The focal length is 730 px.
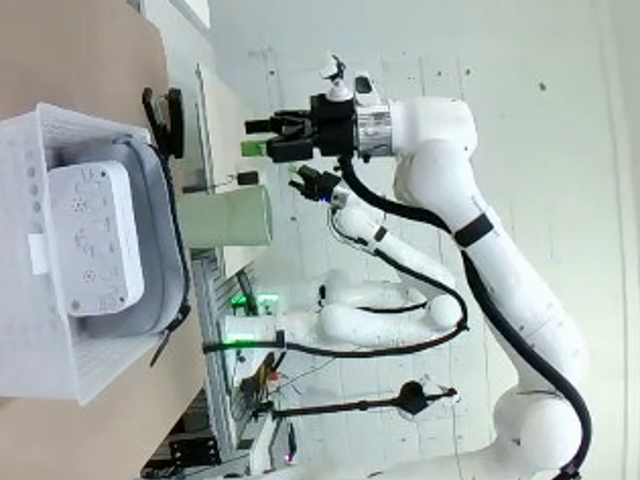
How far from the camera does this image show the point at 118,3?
3.201 ft

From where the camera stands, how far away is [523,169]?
13.101ft

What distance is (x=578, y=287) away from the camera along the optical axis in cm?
395.4

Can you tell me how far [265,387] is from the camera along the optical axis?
2.937m

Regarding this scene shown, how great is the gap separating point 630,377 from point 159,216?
12.584 feet

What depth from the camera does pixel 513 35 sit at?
396.1 cm

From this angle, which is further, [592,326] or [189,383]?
[592,326]

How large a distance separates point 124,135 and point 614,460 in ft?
13.187

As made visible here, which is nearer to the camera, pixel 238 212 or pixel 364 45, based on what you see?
pixel 238 212

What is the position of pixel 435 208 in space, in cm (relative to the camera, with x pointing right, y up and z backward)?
(16.2, 4.5, -101.4)

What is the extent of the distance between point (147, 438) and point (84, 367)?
351 mm

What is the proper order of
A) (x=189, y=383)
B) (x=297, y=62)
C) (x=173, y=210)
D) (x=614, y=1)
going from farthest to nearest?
(x=297, y=62) → (x=614, y=1) → (x=189, y=383) → (x=173, y=210)

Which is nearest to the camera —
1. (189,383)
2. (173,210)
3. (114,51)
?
(173,210)

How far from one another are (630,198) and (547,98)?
71.3cm

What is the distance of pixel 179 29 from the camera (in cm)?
178.7

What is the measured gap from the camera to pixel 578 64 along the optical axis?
3.903 m

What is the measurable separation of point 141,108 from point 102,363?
54.8cm

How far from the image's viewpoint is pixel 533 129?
3969 millimetres

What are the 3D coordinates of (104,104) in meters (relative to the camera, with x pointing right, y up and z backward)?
(-0.259, 0.169, -0.859)

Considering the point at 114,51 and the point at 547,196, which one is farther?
the point at 547,196

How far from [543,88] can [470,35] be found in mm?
501

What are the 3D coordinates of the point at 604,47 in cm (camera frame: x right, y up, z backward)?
(160.5, 110.1, -386.1)

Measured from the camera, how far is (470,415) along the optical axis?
4.049 m
